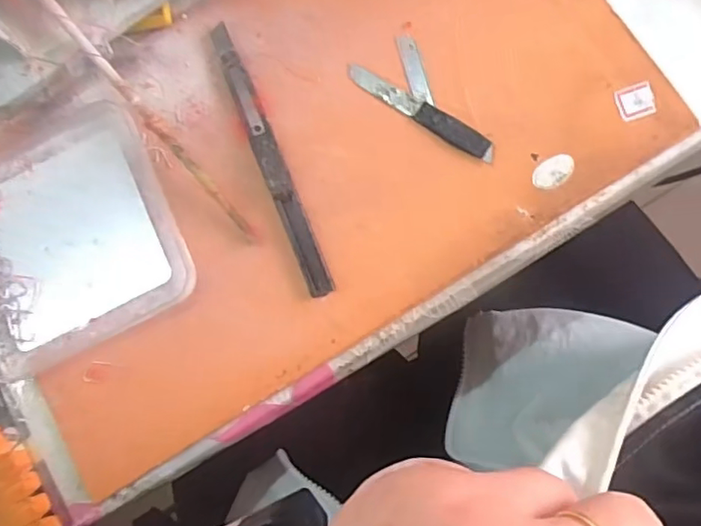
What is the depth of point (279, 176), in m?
0.271
